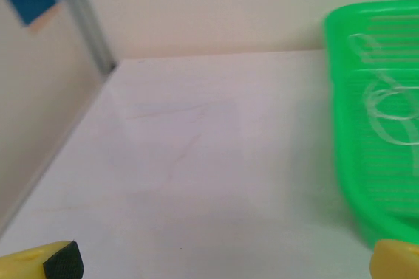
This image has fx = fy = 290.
forward fingertip travel left to the green basket seen at (353, 156) (m)	0.14
lateral correction for the green basket seen at (353, 156)	right
